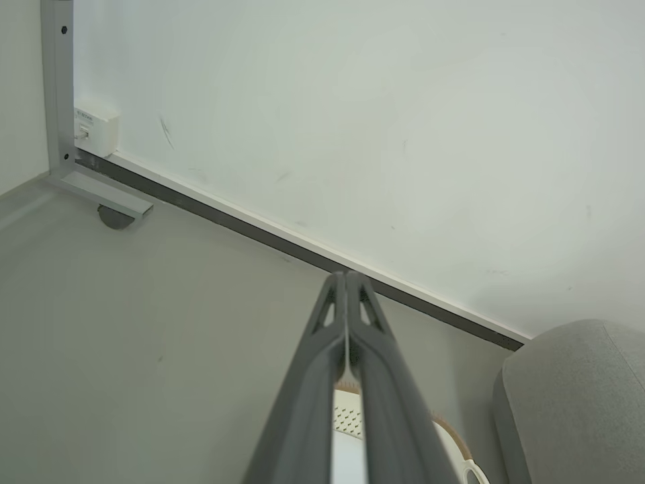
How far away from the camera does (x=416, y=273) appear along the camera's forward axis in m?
0.841

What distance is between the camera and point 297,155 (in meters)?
0.721

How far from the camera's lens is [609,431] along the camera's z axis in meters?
0.431

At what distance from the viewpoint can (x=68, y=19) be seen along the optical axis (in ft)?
1.657

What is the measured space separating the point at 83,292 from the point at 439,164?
714 mm

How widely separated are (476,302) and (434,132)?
1.579ft

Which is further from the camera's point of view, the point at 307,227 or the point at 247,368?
the point at 307,227

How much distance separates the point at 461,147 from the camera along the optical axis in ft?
2.150

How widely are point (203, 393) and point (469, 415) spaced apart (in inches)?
22.42

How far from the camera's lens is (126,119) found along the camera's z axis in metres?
0.737

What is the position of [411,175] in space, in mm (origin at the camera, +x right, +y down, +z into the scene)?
(192, -143, 703)

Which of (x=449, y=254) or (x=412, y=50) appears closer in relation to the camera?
(x=412, y=50)

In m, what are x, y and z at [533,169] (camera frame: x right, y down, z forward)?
(0.436, -0.150, 0.654)

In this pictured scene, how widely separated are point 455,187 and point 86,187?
0.756 meters

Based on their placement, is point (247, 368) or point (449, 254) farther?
point (449, 254)

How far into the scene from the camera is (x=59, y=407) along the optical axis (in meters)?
0.437

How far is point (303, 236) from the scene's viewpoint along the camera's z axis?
0.830 meters

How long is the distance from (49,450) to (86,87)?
0.685m

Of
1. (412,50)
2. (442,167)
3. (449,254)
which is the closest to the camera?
(412,50)

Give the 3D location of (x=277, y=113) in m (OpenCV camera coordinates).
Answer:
(-0.090, -0.260, 0.681)

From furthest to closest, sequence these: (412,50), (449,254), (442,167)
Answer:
(449,254)
(442,167)
(412,50)

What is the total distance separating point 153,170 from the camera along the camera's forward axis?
0.790 m
